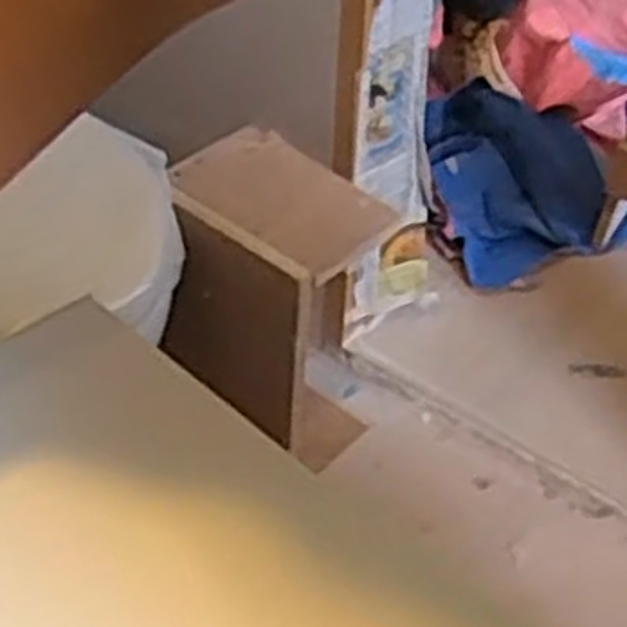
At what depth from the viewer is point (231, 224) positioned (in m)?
1.244

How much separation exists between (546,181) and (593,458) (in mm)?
551

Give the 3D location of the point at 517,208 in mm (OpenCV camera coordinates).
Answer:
(321, -165, 1839)

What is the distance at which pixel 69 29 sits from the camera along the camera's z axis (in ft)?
0.866

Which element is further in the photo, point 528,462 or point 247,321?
point 528,462

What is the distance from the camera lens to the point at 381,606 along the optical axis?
32.6cm

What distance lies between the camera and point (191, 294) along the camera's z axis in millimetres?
1208

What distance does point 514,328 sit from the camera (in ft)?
5.580

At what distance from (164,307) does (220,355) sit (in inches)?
2.95

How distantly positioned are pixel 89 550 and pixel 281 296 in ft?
2.986

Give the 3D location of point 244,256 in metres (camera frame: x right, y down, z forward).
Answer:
(-0.072, -0.059, 1.236)

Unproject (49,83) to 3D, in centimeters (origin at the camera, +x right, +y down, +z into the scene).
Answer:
(-6.0, -5.2, 27.1)

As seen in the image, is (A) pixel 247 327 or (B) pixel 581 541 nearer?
(A) pixel 247 327

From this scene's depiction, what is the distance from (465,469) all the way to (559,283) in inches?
14.50

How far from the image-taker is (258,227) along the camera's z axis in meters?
1.248

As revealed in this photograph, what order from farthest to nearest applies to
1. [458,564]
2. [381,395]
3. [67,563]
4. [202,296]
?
[381,395]
[458,564]
[202,296]
[67,563]

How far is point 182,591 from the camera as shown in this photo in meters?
0.324

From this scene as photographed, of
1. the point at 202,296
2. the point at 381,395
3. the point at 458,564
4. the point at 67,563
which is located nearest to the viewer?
the point at 67,563

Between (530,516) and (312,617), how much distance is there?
3.959 feet

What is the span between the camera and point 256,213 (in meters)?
1.254

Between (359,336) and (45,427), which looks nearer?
(45,427)

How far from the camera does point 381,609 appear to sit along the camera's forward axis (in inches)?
12.77

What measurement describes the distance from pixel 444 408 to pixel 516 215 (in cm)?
39.1
